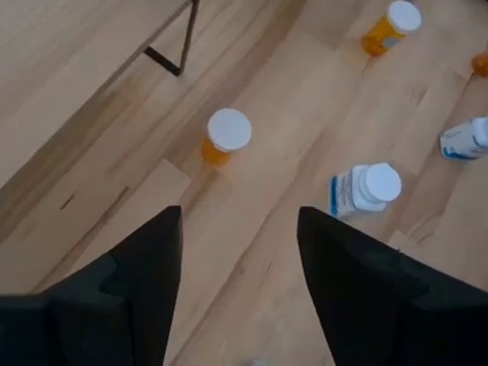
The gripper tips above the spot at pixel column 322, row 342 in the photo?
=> Yes.
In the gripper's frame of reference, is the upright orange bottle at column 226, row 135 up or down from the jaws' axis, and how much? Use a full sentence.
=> The up/down move of the end effector in its own frame that lines it up with the upright orange bottle at column 226, row 135 is 1.9 in down.
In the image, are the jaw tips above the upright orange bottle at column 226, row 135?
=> No.
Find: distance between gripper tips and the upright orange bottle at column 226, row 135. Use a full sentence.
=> The upright orange bottle at column 226, row 135 sits 10.6 in from the gripper's fingertips.
